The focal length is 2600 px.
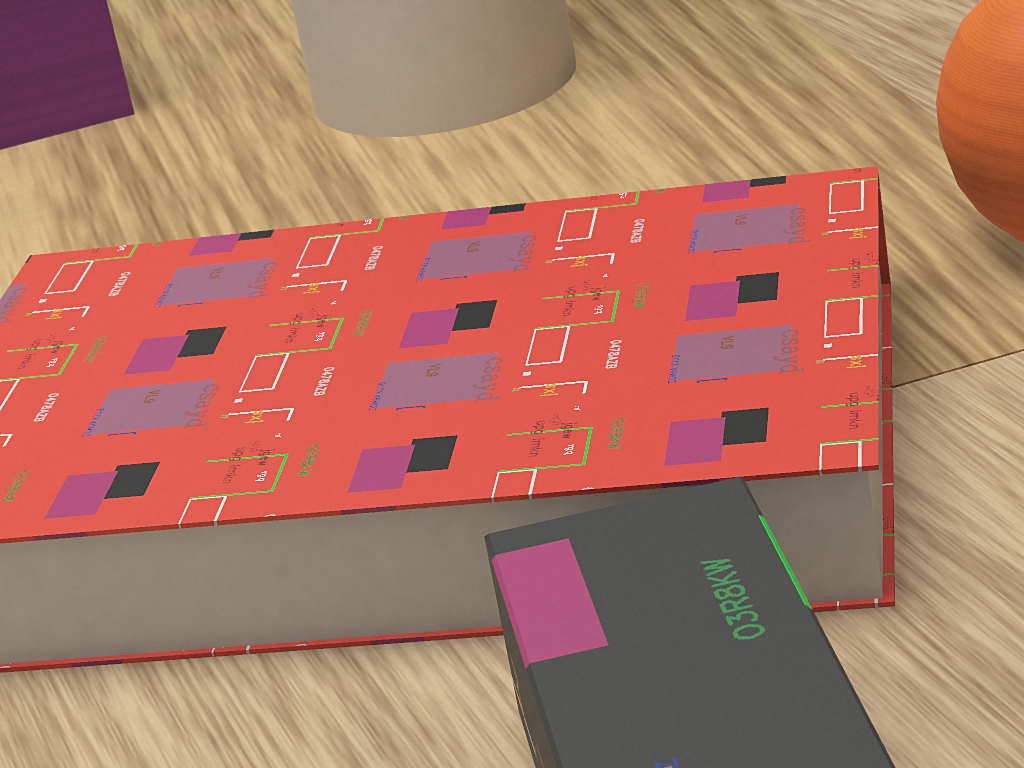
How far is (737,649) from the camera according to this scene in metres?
0.391

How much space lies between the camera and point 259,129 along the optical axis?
0.736 metres

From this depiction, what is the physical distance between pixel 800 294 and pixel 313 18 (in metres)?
0.240

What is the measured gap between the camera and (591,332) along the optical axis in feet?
1.688

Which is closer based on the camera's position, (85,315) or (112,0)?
(85,315)

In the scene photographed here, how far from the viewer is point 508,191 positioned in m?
0.664

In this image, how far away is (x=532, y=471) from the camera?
1.533 ft

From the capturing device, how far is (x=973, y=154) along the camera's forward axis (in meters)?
0.555

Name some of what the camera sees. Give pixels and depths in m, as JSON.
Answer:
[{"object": "book", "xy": [430, 411], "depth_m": 0.495}]

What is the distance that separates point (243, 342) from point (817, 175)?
0.130 metres

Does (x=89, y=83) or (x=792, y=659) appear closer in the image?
(x=792, y=659)

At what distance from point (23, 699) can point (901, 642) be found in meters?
0.162

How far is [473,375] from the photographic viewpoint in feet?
1.661

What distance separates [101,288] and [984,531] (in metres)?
0.208

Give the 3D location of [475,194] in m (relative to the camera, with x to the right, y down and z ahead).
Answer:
(-0.009, -0.048, 0.666)

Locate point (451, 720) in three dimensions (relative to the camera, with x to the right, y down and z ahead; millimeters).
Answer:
(-11, 59, 454)

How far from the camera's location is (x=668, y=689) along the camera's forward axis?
0.384m

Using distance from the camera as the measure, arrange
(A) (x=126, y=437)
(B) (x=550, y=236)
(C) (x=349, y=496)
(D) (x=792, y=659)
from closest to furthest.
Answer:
(D) (x=792, y=659) → (C) (x=349, y=496) → (A) (x=126, y=437) → (B) (x=550, y=236)
